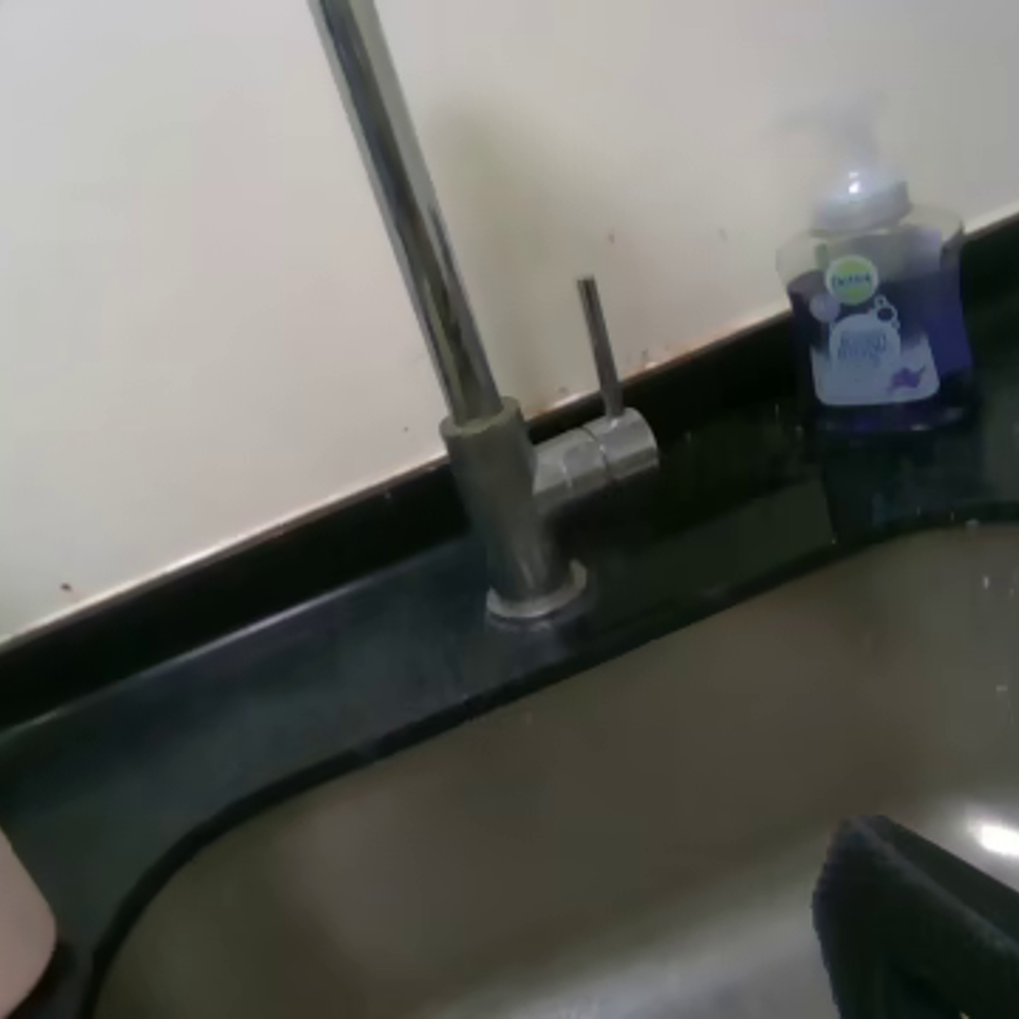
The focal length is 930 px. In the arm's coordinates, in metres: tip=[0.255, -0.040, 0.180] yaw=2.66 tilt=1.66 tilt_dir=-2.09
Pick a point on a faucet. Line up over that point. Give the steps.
Faucet: pixel (442, 312)
Going straight down, the gripper lands: below the image
Offset right in the image ≈ -0.003 m
Offset up in the image ≈ 0.263 m
Image right, in the arm's axes = (cos(yaw), sin(yaw)) = (cos(2.66), sin(2.66)) = (-0.886, 0.463)
Image up, in the arm's axes = (-sin(yaw), cos(yaw)) = (-0.463, -0.886)
Move = offset right * image right + offset up * image up = -0.003 * (-0.886, 0.463) + 0.263 * (-0.463, -0.886) = (-0.119, -0.234) m
Target = tip + move = (0.255, -0.040) + (-0.119, -0.234) = (0.136, -0.274) m
Distance to move = sqrt((-0.119)^2 + (-0.234)^2) = 0.263 m
Lined up to begin with (within 0.02 m)? 0.263 >= 0.02, so no
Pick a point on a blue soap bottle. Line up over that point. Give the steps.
Blue soap bottle: pixel (861, 298)
Going straight down, the gripper lands: below the image
Offset right in the image ≈ 0.151 m
Offset up in the image ≈ 0.309 m
Image right, in the arm's axes = (cos(yaw), sin(yaw)) = (cos(2.66), sin(2.66)) = (-0.886, 0.463)
Image up, in the arm's axes = (-sin(yaw), cos(yaw)) = (-0.463, -0.886)
Move = offset right * image right + offset up * image up = 0.151 * (-0.886, 0.463) + 0.309 * (-0.463, -0.886) = (-0.277, -0.204) m
Target = tip + move = (0.255, -0.040) + (-0.277, -0.204) = (-0.022, -0.244) m
Distance to move = sqrt((-0.277)^2 + (-0.204)^2) = 0.344 m
Lined up to begin with (within 0.02 m)? 0.344 >= 0.02, so no
